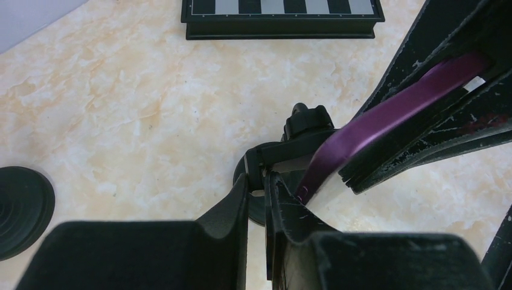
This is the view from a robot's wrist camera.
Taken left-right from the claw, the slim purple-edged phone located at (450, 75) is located 0.056m right.
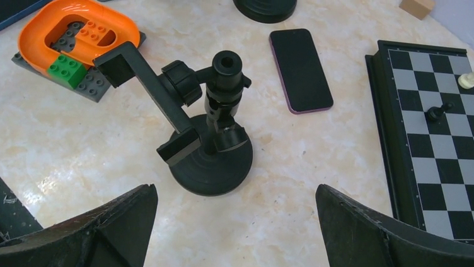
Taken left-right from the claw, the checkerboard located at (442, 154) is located 0.285m right.
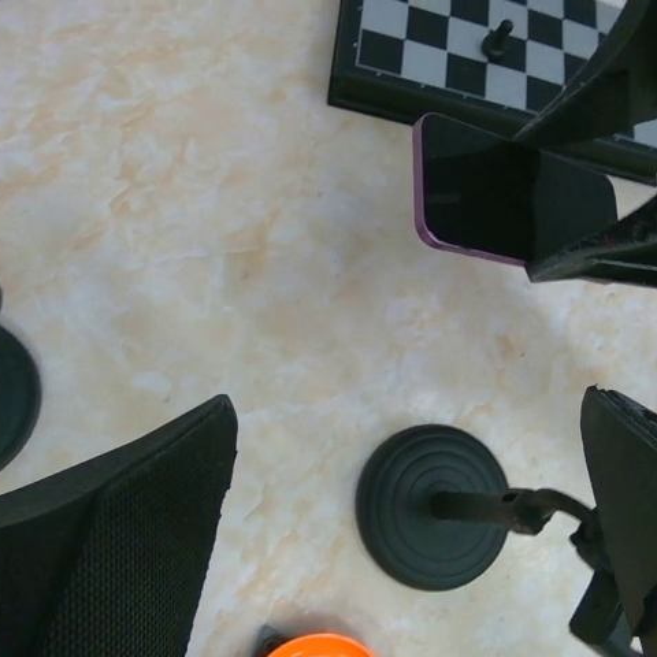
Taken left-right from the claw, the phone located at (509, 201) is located 0.049m right.
